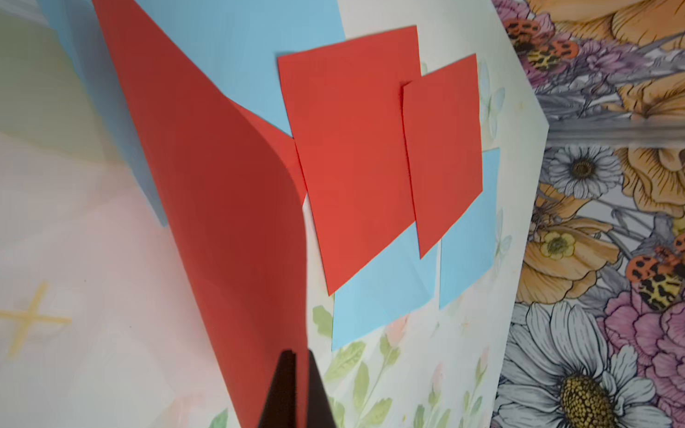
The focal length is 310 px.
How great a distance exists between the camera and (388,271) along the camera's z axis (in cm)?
33.6

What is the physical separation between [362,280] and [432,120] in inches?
7.24

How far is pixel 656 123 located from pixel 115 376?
37.35 inches

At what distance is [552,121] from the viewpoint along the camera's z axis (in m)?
0.77

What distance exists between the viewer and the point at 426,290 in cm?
40.6

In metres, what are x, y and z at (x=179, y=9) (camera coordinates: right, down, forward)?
(-0.088, -0.103, 0.151)

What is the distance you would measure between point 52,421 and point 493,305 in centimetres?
61.4

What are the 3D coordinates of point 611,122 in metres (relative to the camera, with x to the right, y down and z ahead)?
(0.554, -0.183, 0.725)

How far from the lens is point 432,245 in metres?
0.40

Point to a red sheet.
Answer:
[212, 212]

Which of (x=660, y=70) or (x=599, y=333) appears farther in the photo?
(x=599, y=333)

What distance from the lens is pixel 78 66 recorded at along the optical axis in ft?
0.40

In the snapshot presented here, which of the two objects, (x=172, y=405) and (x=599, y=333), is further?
(x=599, y=333)

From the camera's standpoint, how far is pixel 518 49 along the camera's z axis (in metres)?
0.56

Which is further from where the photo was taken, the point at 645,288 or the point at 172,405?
the point at 645,288

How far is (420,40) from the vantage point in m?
0.32

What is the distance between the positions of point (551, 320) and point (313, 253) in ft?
2.24

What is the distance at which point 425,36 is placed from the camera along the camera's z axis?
328 mm
